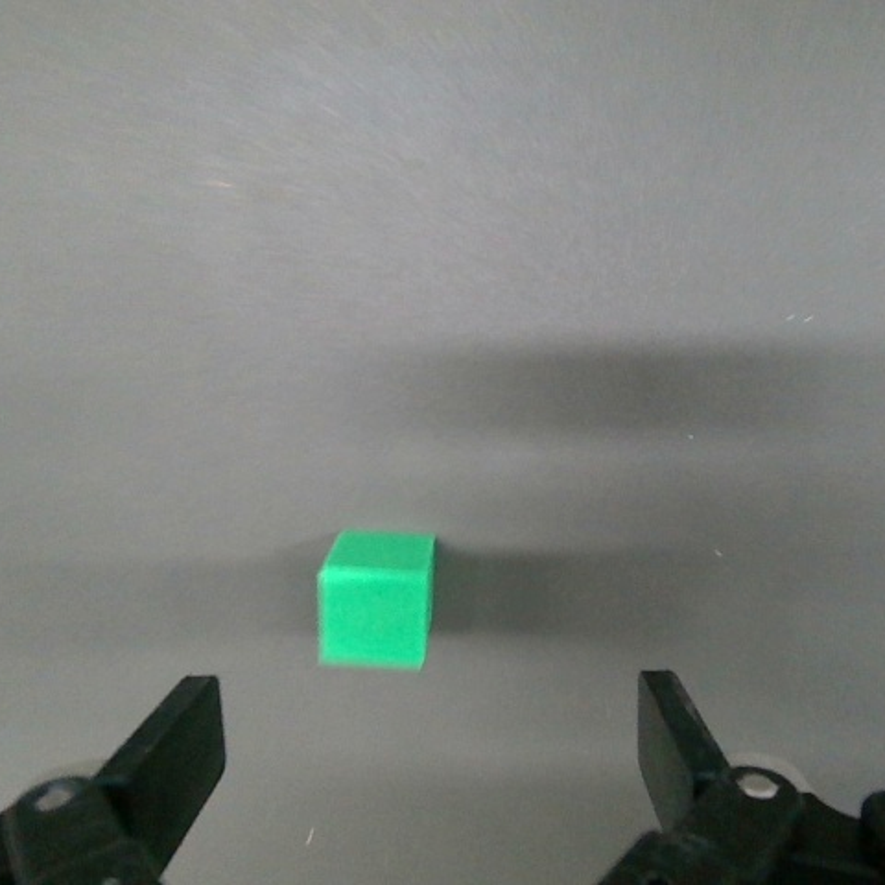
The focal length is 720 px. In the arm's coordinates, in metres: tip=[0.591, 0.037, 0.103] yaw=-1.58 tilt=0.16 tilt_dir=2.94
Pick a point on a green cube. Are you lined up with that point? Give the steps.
Green cube: at (378, 601)
Where the gripper would land: (458, 550)
Gap right in the picture ~ -0.024 m
Gap up in the picture ~ -0.003 m
Picture right, in the arm's axes = (cos(yaw), sin(yaw)) = (cos(-1.58), sin(-1.58)) = (-0.009, -1.000)
Picture up, in the arm's axes = (-sin(yaw), cos(yaw)) = (1.000, -0.009)
Move = gap right * picture right + gap up * picture up = -0.024 * (-0.009, -1.000) + (-0.003) * (1.000, -0.009) = (-0.003, 0.024) m
Target = tip + move = (0.591, 0.037) + (-0.003, 0.024) = (0.588, 0.061) m
Distance to move = sqrt((-0.003)**2 + 0.024**2) = 0.024 m
Lined up (within 0.02 m)? 0.024 >= 0.02, so no
